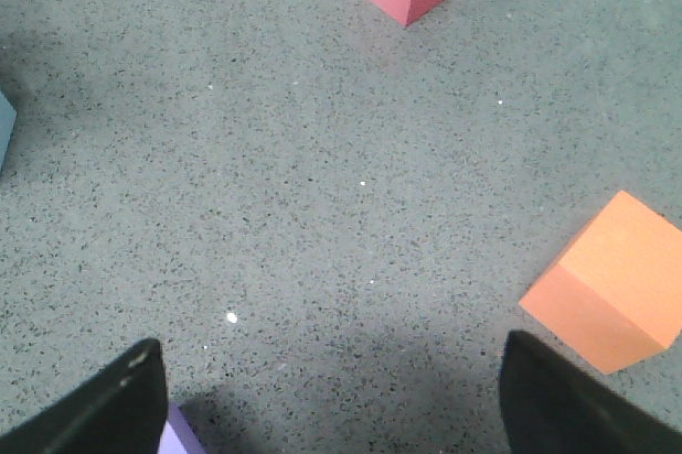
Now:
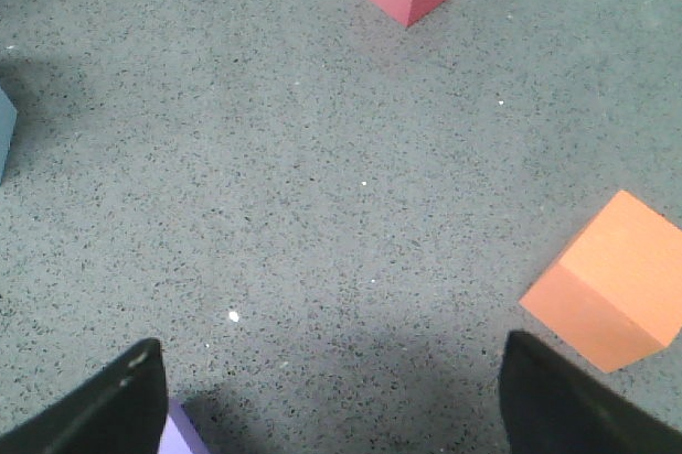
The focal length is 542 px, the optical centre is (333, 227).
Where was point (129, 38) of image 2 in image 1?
[127, 37]
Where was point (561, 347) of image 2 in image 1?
[560, 348]
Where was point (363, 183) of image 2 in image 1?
[362, 183]
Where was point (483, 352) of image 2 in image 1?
[483, 353]
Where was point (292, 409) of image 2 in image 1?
[291, 411]
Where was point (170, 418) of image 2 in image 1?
[168, 419]
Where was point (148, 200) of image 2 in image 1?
[145, 200]
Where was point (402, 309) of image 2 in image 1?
[401, 310]
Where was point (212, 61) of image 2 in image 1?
[210, 60]
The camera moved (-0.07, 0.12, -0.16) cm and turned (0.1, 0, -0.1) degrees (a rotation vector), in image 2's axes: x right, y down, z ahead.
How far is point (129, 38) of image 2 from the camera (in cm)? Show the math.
Match in image 1: (127, 37)
Lens distortion: small
Without the rotation = (127, 37) rotated by (-0.1, 0, 0.1) degrees = (127, 38)
Disparity in x = 127 - 129 = -2 px, too small to triangulate
Estimated depth ≈ 40.3 cm
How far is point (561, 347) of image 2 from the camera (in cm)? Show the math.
Match in image 1: (560, 348)
Lens distortion: small
Without the rotation = (560, 348) rotated by (-0.1, 0, 0.1) degrees = (560, 349)
Disparity in y = 349 - 347 = 2 px, too small to triangulate
Estimated depth ≈ 31.1 cm
